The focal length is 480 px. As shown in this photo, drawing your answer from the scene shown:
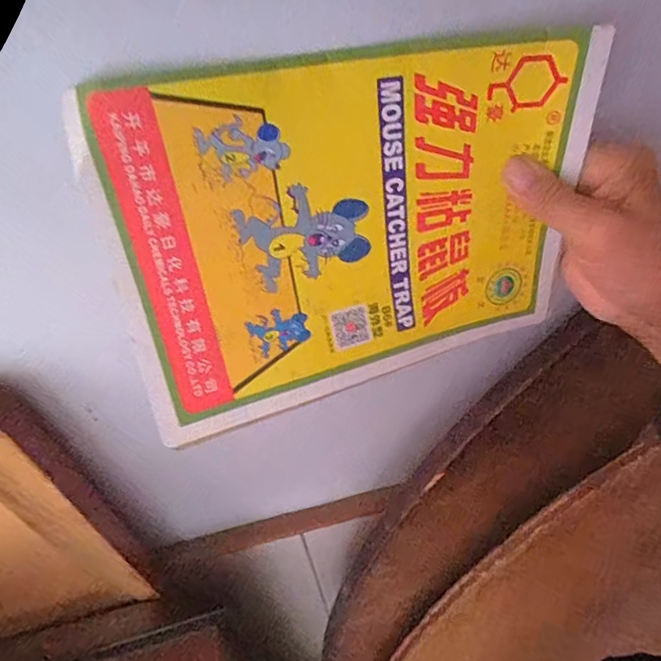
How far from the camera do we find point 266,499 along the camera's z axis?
1.763ft

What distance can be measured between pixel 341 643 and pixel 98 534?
30.8 centimetres

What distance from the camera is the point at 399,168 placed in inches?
10.05

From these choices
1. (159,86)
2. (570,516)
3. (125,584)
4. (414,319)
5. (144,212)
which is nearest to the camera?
(159,86)

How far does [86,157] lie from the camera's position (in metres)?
0.22

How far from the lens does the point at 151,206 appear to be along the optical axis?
0.23 meters

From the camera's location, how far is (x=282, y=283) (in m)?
0.27

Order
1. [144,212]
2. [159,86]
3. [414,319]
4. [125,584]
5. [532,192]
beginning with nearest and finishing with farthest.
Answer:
1. [159,86]
2. [144,212]
3. [532,192]
4. [414,319]
5. [125,584]

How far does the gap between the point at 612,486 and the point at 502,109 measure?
0.33 m

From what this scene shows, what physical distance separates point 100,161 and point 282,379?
13.8 cm

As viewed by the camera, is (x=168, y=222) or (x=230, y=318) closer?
(x=168, y=222)

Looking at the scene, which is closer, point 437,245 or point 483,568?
point 437,245

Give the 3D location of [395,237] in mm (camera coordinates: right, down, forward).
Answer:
(37, -53, 274)

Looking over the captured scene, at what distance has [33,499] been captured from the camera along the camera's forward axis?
33.8 cm

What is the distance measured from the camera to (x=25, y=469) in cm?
31.6

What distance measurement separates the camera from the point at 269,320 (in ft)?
0.88

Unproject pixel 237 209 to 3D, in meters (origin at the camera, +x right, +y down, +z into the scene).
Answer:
(-0.047, -0.060, 0.244)

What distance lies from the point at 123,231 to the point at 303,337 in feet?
0.35

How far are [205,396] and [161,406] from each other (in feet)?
0.07

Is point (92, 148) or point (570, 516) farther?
point (570, 516)

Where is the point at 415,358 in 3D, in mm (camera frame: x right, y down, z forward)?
(54, 17, 303)

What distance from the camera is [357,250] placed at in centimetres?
27.0

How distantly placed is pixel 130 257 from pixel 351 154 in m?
0.12
